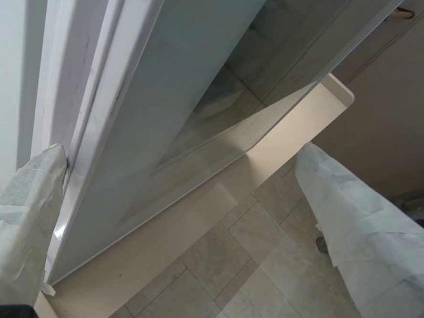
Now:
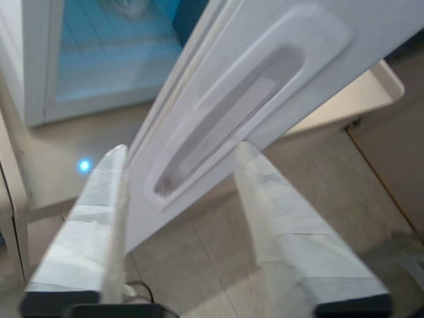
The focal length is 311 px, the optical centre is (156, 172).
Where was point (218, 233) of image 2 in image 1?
[203, 258]
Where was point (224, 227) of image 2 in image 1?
[207, 250]
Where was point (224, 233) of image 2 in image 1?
[209, 257]
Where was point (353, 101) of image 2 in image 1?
[319, 118]
